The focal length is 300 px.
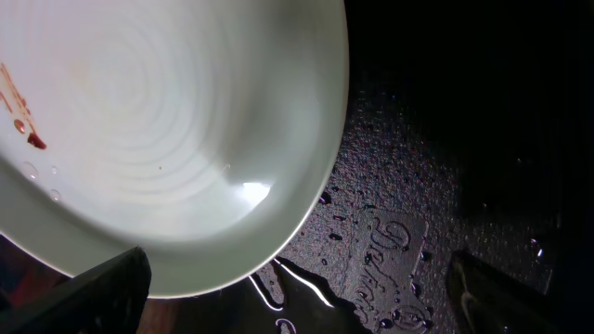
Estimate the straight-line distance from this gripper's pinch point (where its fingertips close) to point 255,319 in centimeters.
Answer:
7.6

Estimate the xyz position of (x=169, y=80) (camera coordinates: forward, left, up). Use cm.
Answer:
(11.9, 4.9, 3.4)

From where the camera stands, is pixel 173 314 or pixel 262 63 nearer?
pixel 262 63

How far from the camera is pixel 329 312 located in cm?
14.1

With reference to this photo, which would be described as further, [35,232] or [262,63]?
[35,232]

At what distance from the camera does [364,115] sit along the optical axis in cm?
10.8

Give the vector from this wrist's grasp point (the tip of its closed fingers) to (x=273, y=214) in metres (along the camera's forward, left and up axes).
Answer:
(0.030, 0.009, 0.015)

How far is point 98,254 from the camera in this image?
153mm

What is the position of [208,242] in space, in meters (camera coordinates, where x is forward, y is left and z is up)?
(0.140, 0.040, -0.036)

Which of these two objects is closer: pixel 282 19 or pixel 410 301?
pixel 282 19

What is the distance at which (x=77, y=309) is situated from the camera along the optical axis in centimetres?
6.5

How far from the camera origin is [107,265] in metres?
0.081

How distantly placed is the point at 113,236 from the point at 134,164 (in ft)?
0.148

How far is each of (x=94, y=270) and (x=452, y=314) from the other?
13.4cm

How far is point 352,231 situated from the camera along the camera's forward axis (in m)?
0.124

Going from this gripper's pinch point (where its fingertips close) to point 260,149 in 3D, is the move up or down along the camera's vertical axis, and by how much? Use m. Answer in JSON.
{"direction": "up", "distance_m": 0.041}

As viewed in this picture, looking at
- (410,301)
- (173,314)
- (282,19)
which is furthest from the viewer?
(173,314)

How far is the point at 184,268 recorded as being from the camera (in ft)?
0.469

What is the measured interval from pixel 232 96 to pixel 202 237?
2.67 inches

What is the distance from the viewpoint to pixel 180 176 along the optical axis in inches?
5.24

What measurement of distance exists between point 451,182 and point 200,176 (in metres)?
0.100

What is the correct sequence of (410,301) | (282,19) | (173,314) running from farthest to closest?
(173,314) → (410,301) → (282,19)

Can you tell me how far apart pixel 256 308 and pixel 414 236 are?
0.086m

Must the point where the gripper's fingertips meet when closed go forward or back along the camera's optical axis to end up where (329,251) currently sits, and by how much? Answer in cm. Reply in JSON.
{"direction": "forward", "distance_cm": 3.5}

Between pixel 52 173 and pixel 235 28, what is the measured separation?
121mm

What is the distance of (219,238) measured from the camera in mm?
138

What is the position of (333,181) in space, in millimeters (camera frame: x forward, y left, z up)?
(119, -16, -6)
